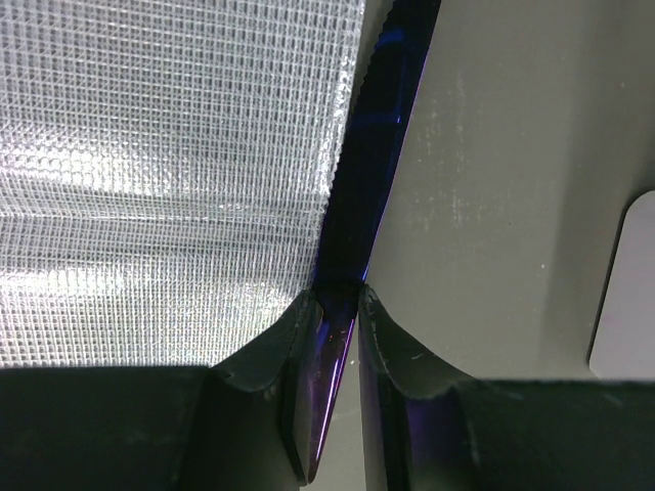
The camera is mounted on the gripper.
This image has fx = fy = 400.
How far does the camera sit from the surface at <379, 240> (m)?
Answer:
0.142 meters
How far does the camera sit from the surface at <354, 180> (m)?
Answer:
0.129 meters
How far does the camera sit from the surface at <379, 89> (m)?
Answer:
0.118 meters
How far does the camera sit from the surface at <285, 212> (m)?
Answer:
0.132 meters
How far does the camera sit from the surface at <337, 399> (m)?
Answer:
0.173 meters
